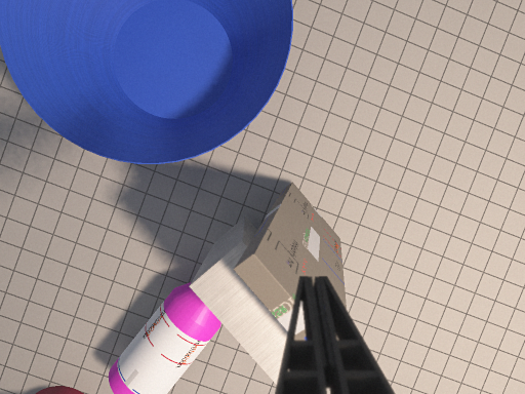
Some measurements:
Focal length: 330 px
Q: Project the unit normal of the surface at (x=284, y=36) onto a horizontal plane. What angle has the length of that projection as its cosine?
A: 29°.
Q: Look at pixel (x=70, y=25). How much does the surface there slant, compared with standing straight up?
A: 31°.
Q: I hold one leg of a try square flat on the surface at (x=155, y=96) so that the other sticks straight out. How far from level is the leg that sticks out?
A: 90°.
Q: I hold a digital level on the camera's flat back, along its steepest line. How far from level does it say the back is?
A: 3°.
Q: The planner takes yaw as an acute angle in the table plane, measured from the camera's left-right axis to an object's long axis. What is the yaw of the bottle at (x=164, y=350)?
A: 51°.
